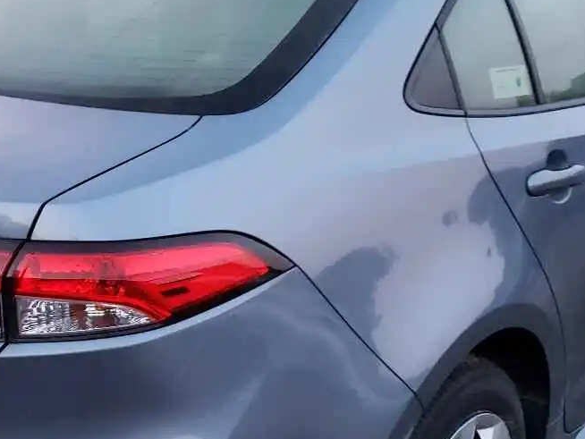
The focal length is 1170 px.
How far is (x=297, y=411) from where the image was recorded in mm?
1925

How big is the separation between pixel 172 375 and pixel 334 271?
0.37 meters

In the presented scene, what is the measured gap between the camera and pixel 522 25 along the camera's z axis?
9.09ft

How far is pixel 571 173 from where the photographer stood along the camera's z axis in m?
2.70

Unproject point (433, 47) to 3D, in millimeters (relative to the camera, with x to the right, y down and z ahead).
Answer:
(278, -342, 2430)

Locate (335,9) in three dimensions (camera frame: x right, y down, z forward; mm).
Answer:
(80, -405, 2325)

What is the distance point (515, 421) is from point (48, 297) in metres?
1.28

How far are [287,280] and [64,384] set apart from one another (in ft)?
1.34

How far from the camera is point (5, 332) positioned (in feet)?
5.73

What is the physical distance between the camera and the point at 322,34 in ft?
7.41

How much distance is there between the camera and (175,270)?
1790 millimetres

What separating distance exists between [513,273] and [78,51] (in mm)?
993

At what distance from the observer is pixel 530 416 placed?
2.80 m

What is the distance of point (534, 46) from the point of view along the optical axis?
2786 mm

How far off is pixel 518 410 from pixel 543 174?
0.52 metres

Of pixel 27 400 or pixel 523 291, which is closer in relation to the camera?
pixel 27 400

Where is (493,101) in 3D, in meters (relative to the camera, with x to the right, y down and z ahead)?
(0.42, -0.25, 2.57)

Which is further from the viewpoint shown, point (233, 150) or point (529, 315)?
point (529, 315)

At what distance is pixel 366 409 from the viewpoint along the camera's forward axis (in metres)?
2.04

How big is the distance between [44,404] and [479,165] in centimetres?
107
